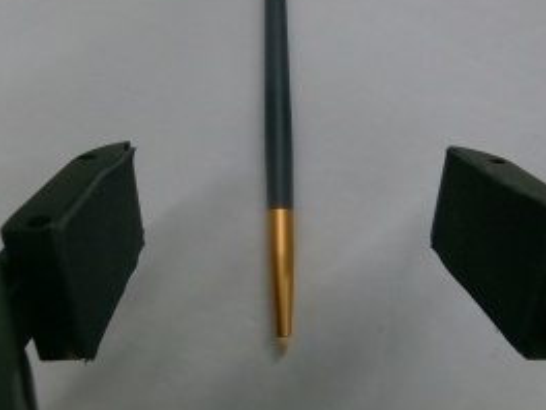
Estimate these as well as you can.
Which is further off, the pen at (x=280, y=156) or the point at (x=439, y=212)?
The pen at (x=280, y=156)
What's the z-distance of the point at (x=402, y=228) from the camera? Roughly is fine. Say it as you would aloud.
One hundred thirty-seven millimetres
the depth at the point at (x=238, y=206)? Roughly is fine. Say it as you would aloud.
One hundred thirty-three millimetres
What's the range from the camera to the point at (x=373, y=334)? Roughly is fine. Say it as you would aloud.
One hundred thirty-one millimetres
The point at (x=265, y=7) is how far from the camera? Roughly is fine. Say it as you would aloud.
One hundred forty-four millimetres
